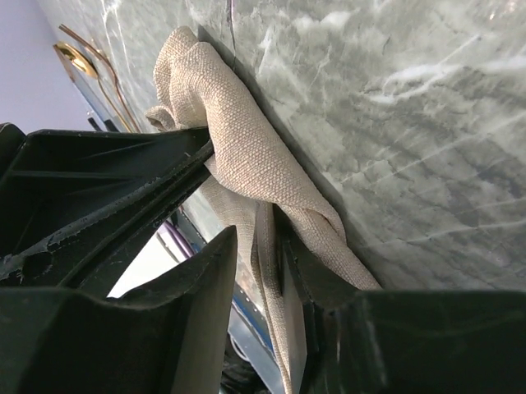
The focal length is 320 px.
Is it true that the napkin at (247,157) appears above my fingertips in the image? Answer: Yes.
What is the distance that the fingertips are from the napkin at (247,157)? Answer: 4.9 cm from the fingertips.
